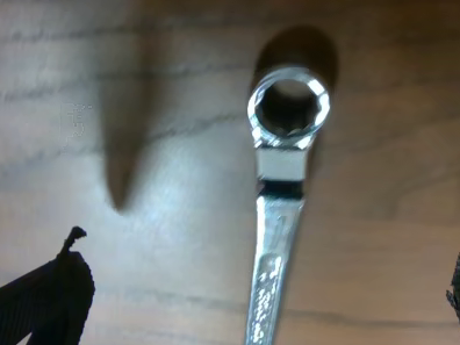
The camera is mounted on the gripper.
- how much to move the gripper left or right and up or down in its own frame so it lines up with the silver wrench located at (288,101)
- right: 0.5 centimeters, up: 4.3 centimeters
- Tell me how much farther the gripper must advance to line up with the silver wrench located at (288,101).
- 1.3 centimeters
